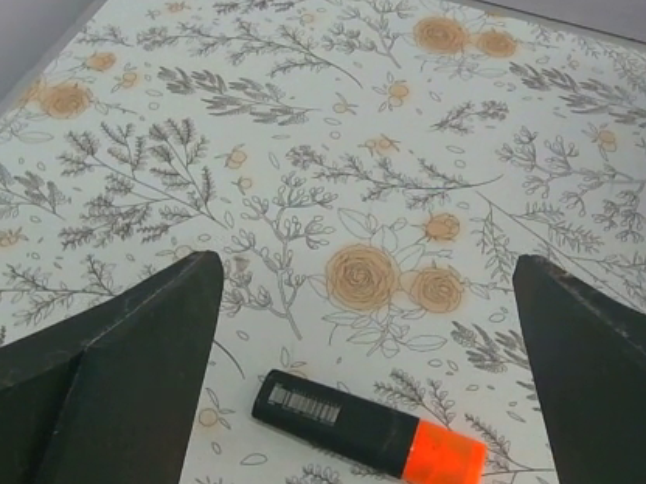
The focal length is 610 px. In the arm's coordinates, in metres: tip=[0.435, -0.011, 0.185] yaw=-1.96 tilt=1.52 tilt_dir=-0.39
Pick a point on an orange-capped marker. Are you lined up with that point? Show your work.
Orange-capped marker: at (404, 445)
Going straight down, the gripper lands at: (338, 437)
Error right in the image ≈ 0.028 m
Error up in the image ≈ -0.003 m
Image right, in the arm's axes = (cos(yaw), sin(yaw)) = (cos(-1.96), sin(-1.96)) = (-0.379, -0.925)
Image up, in the arm's axes = (-sin(yaw), cos(yaw)) = (0.925, -0.379)
Move = error right × image right + error up × image up = 0.028 × (-0.379, -0.925) + (-0.003) × (0.925, -0.379) = (-0.013, -0.025) m
New position = tip + move = (0.435, -0.011) + (-0.013, -0.025) = (0.422, -0.036) m
Distance to move = √((-0.013)² + (-0.025)²) = 0.028 m
Lined up (within 0.02 m)? 0.028 ≥ 0.02, so no
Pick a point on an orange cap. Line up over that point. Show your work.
Orange cap: at (444, 461)
Going straight down, the gripper lands at: (338, 437)
Error right in the image ≈ 0.046 m
Error up in the image ≈ -0.009 m
Image right, in the arm's axes = (cos(yaw), sin(yaw)) = (cos(-1.96), sin(-1.96)) = (-0.379, -0.925)
Image up, in the arm's axes = (-sin(yaw), cos(yaw)) = (0.925, -0.379)
Move = error right × image right + error up × image up = 0.046 × (-0.379, -0.925) + (-0.009) × (0.925, -0.379) = (-0.026, -0.039) m
New position = tip + move = (0.435, -0.011) + (-0.026, -0.039) = (0.409, -0.050) m
Distance to move = √((-0.026)² + (-0.039)²) = 0.047 m
Lined up to begin with (within 0.02 m)? 0.047 ≥ 0.02, so no
